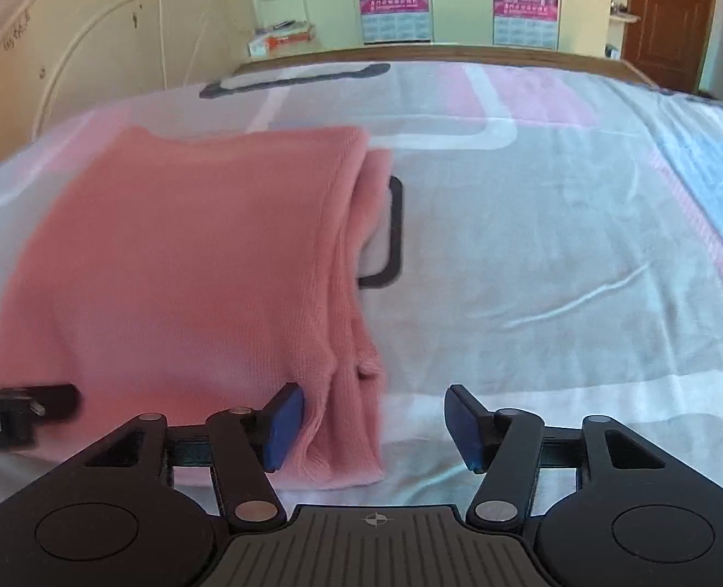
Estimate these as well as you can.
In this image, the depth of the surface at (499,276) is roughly 208 mm.
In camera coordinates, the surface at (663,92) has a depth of 367 mm.
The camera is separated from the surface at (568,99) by 349 mm.
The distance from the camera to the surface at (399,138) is 312 mm.
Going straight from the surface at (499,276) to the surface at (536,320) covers 33 mm.
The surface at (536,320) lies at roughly 188 mm from the camera.
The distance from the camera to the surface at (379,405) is 169 mm.
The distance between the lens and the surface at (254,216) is 192 mm.
